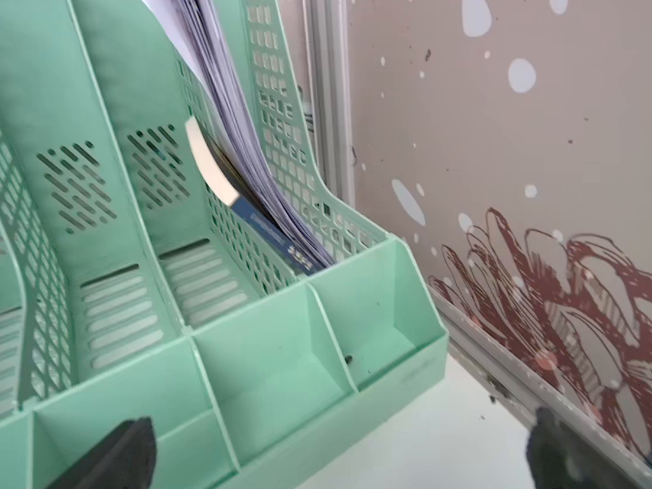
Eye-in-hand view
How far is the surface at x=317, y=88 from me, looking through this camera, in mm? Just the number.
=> 505
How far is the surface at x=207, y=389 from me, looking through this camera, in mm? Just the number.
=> 241
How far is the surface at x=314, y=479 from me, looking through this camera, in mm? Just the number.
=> 265
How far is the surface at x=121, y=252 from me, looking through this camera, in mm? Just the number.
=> 456
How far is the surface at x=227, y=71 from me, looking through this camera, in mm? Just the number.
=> 219
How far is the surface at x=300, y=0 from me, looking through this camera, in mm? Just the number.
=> 475
